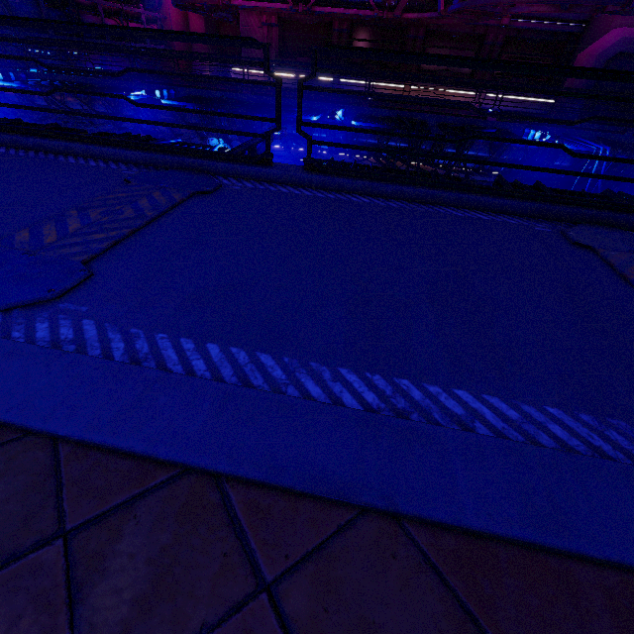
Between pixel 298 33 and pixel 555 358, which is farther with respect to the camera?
pixel 298 33

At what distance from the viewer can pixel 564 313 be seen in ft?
7.41

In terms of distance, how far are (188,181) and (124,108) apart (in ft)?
56.9

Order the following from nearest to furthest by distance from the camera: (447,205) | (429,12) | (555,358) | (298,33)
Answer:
(555,358)
(447,205)
(429,12)
(298,33)

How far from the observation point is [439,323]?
2.06m

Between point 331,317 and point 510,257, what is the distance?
6.53 feet

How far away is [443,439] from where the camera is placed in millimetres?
1245

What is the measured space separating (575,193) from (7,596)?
799 centimetres

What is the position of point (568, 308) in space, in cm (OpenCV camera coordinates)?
(183, -6, 231)

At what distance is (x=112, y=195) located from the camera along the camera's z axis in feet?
10.8

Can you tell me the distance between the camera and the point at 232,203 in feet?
11.3

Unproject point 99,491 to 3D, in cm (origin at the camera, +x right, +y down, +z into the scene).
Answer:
(-72, 58, 104)

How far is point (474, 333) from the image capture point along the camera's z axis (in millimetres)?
2008

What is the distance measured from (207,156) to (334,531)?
15.0 ft

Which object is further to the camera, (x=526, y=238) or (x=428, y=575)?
(x=526, y=238)

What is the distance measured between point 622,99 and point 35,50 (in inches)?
1757

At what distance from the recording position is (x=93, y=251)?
2.39m

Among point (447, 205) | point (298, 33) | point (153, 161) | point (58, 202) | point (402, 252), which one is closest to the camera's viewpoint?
point (402, 252)

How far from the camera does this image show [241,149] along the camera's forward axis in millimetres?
4953

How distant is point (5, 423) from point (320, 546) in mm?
1226

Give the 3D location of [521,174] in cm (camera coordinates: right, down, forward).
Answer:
(988, -686, 1530)

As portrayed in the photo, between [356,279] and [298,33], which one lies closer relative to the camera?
[356,279]

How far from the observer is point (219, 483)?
1091mm
